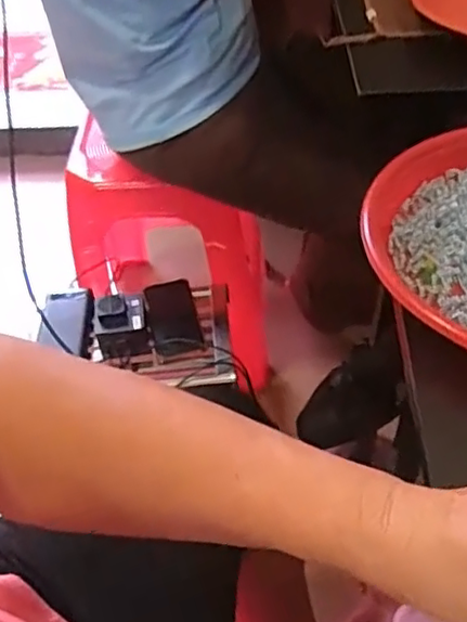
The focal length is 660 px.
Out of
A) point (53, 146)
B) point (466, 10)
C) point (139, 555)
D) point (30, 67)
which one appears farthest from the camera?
point (30, 67)

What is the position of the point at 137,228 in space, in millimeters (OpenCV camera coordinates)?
(-213, -181, 1504)

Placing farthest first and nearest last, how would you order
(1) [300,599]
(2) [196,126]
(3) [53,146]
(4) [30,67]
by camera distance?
(4) [30,67] > (3) [53,146] > (2) [196,126] > (1) [300,599]

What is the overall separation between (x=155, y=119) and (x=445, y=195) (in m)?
0.57

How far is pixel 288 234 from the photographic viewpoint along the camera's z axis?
130.2 cm

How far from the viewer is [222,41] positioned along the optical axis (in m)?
0.94

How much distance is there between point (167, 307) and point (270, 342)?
1.046ft

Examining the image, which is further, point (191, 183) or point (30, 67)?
point (30, 67)

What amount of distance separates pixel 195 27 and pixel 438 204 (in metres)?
0.58

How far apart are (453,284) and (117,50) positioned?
63.1 centimetres

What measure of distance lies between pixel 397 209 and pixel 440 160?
0.181ft

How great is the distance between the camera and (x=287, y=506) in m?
0.27

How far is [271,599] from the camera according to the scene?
814 millimetres

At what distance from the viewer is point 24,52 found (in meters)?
2.35

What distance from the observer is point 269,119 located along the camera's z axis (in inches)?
36.89

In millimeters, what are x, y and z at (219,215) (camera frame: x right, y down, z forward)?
(-23, -158, 1125)

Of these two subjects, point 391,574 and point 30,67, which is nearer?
point 391,574

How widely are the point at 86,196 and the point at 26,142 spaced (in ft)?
3.03

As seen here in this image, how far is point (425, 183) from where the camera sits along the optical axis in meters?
0.49

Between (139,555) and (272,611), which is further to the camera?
(272,611)

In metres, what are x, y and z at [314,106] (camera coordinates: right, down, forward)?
(0.110, -0.272, 0.913)

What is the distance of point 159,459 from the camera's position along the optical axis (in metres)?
0.28

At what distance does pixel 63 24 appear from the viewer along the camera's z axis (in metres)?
0.89
